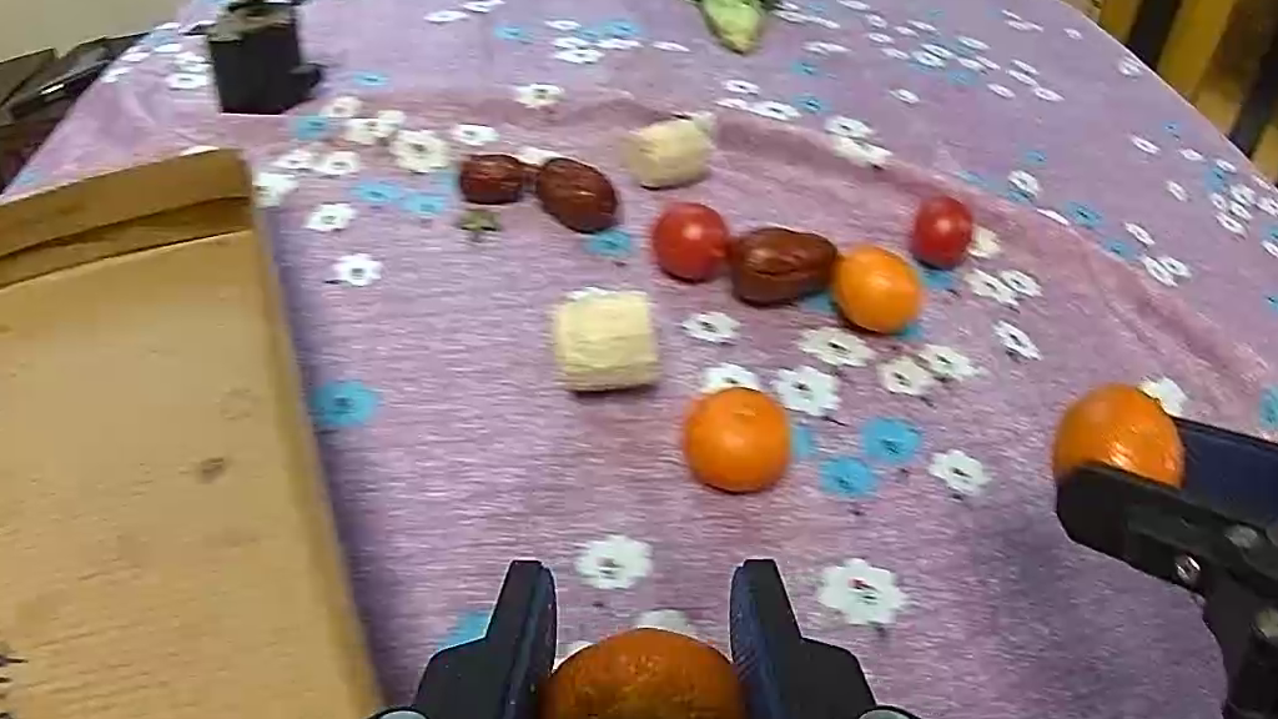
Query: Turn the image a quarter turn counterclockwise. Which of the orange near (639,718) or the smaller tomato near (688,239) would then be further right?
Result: the orange
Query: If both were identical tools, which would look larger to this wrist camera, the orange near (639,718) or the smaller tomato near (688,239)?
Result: the orange
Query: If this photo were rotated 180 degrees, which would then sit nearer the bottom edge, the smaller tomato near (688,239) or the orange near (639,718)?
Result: the smaller tomato
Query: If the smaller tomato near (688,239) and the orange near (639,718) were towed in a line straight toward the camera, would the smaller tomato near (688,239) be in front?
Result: no
